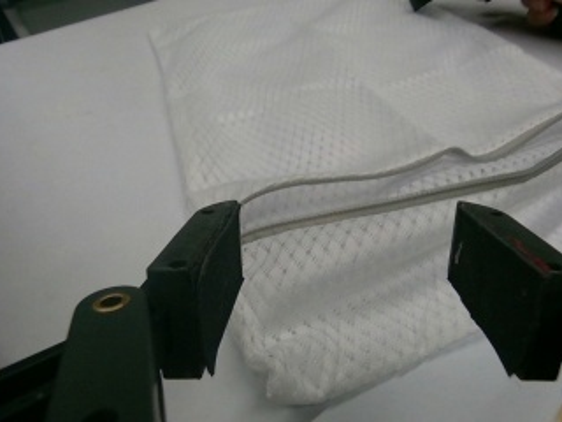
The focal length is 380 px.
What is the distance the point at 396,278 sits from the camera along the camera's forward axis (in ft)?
0.545

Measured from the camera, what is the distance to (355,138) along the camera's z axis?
0.235 m

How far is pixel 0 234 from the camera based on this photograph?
0.204 m

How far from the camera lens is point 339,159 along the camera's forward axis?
0.730 feet

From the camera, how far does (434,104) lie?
256 mm

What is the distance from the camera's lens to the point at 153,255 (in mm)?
187

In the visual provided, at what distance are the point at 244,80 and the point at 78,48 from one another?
0.177 meters

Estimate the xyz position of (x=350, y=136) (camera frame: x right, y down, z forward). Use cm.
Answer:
(4.4, -4.7, 23.7)

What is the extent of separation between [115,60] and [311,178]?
23.9 cm

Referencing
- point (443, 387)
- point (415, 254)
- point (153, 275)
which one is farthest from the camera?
point (415, 254)

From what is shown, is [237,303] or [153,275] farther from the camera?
[237,303]

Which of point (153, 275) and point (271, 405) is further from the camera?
point (271, 405)

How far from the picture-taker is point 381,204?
0.189 metres

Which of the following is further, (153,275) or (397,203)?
(397,203)

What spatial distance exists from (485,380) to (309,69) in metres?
0.247

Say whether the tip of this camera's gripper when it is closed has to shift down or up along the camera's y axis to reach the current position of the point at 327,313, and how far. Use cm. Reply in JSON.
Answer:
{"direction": "down", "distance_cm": 3.7}

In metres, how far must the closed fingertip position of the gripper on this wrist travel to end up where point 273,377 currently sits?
0.065

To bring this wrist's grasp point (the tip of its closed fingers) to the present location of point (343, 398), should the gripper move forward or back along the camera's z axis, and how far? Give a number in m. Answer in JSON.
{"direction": "forward", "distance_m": 0.024}

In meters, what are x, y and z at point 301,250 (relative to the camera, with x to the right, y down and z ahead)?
(0.009, 0.018, 0.173)

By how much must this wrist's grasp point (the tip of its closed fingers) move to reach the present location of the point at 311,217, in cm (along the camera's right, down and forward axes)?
(-0.4, -0.3, 7.6)

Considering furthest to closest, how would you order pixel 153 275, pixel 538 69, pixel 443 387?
1. pixel 538 69
2. pixel 443 387
3. pixel 153 275

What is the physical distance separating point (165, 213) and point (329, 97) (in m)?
0.140

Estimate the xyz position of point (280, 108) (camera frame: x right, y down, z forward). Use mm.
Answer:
(0, -71, 264)

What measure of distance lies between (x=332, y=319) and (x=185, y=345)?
9.5 centimetres

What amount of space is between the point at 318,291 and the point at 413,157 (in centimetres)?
10.5

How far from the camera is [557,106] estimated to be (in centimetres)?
24.0

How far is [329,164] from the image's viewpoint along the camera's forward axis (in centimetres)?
22.0
